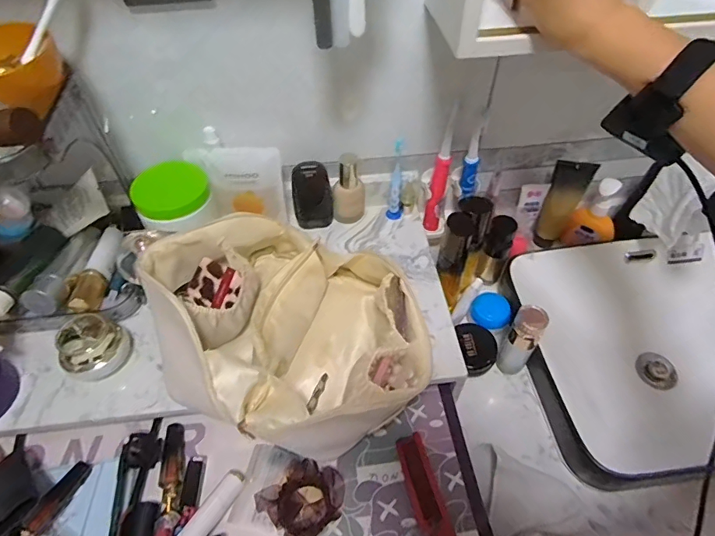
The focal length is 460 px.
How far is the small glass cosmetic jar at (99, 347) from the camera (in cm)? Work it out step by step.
Opposite edges: (55, 346), (133, 346)
Real size ≈ 8.8 cm
Size in the image = 133 − 55 = 78 px
Depth = focal length × real size ÷ size in the image = 460 × 8.8 ÷ 78 = 51.9 cm
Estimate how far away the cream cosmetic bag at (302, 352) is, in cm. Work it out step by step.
Opposite edges: (156, 336), (429, 336)
Real size ≈ 31.1 cm
Size in the image = 429 − 156 = 273 px
Depth = focal length × real size ÷ size in the image = 460 × 31.1 ÷ 273 = 52.4 cm
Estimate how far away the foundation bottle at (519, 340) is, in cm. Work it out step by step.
Opposite edges: (540, 307), (503, 373)
Real size ≈ 9.8 cm
Size in the image = √((540 − 503)² + (373 − 307)²) = 76 px
Depth = focal length × real size ÷ size in the image = 460 × 9.8 ÷ 76 = 59.3 cm
